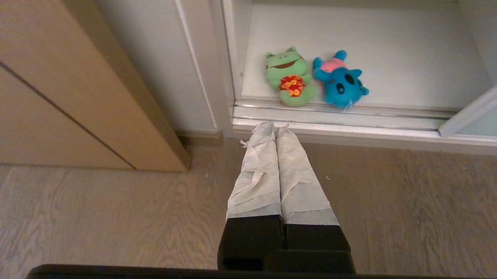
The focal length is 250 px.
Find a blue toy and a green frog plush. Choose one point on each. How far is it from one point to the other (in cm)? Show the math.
Blue toy: at (346, 90), depth ≈ 67.9 cm
Green frog plush: at (289, 78), depth ≈ 71.7 cm
Offset across the image ≈ 15.5 cm
Depth offset = 71.7 − 67.9 = 3.8 cm
Straight-line distance = √(offset across the image² + depth offset²) = √(15.5² + 3.8²) = 16.0 cm
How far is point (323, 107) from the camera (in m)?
0.77
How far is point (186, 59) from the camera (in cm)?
47.3
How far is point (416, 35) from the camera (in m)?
0.87
